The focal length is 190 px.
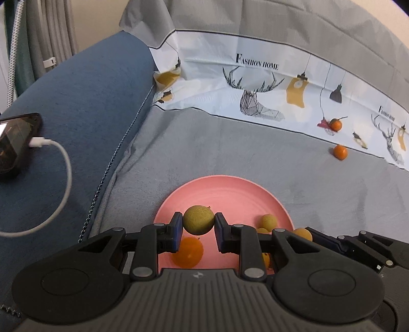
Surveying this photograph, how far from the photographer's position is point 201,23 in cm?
38.8

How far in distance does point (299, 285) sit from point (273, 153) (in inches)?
13.78

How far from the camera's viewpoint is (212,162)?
33.7 cm

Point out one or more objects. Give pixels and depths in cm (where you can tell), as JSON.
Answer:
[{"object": "round greenish fruit", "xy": [199, 220], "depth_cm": 13.4}, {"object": "orange", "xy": [189, 251], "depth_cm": 20.8}, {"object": "pink plate", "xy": [225, 189], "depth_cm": 28.8}, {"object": "phone", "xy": [15, 143]}, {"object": "white cable", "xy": [69, 179]}]

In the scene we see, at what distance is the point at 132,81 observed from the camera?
315 mm

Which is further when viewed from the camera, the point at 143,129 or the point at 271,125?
the point at 271,125

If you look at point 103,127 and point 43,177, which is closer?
point 43,177

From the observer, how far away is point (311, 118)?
1.542 ft

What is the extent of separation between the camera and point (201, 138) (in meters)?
0.369

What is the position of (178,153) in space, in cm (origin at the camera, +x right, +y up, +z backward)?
(-3.8, 3.1, -33.6)

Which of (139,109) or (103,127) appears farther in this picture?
(139,109)

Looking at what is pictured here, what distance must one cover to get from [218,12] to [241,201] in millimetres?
473

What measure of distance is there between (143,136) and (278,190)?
0.273m

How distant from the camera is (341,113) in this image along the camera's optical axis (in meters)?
0.491

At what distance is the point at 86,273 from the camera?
0.172 feet

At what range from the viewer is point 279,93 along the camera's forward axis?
0.495 metres

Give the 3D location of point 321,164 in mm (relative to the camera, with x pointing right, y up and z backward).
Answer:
(271, 14, -364)

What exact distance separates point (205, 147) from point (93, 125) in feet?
0.671
